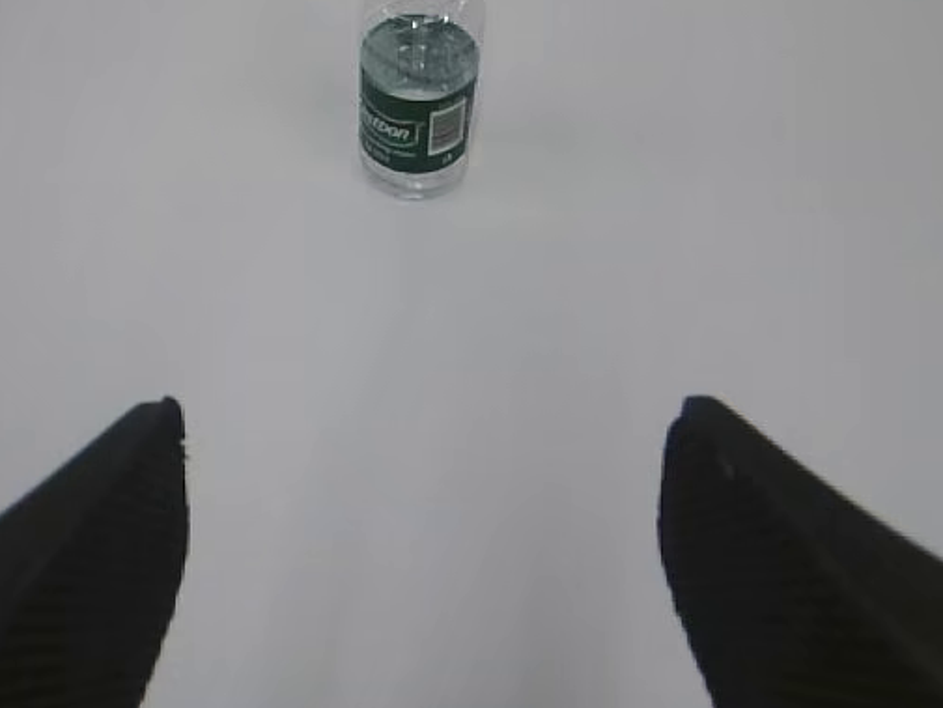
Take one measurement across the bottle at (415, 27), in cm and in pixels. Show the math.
Actual span ≈ 5.5 cm
Opposite edges: (364, 25), (483, 31)
Apparent span = √((483 - 364)² + (31 - 25)²) = 119 px
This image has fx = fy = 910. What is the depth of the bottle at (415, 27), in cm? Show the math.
Depth = focal length × actual span / apparent span = 910 × 5.5 / 119 = 42.1 cm
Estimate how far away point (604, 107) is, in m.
0.543
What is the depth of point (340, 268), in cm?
46.0
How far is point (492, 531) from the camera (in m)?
0.381
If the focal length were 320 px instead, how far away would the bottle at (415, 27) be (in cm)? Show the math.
Depth = focal length × actual span / apparent span = 320 × 5.5 / 119 = 14.8 cm
